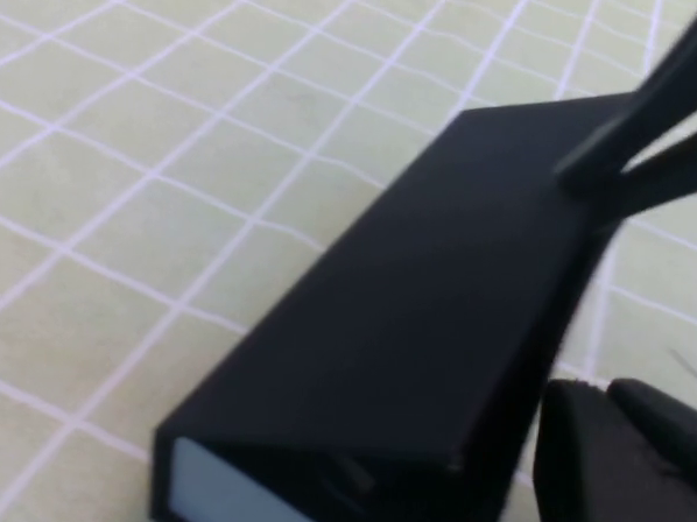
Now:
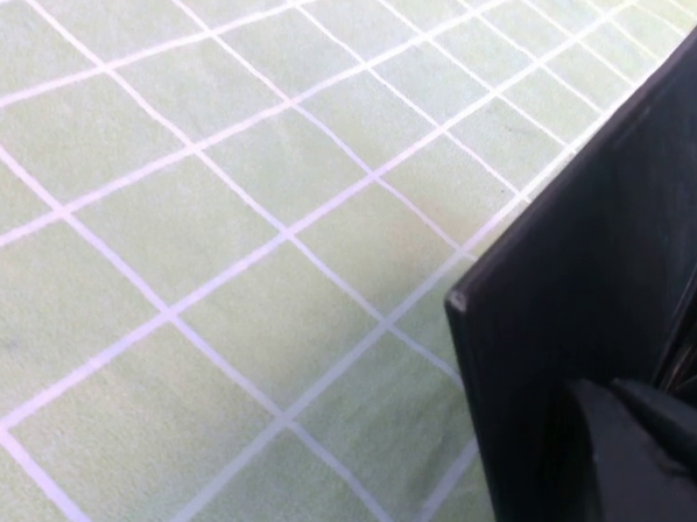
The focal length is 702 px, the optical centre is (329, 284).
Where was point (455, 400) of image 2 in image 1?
hidden
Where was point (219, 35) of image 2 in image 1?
out of view
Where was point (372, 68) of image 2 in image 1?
[138, 75]
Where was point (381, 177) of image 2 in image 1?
[161, 173]
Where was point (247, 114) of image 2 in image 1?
[5, 150]
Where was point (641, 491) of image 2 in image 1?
on the gripper
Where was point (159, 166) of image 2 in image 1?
out of view
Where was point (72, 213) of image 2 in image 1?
out of view
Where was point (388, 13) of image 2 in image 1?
[151, 21]
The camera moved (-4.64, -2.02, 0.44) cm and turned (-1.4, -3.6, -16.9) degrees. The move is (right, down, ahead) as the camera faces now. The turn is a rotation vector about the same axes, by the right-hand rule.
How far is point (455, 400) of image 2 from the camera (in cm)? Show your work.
Match in image 1: hidden, so can't triangulate
Depth ≈ 19.1 cm
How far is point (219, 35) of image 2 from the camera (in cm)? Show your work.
Match in image 1: out of view, so can't triangulate
Depth ≈ 25.3 cm
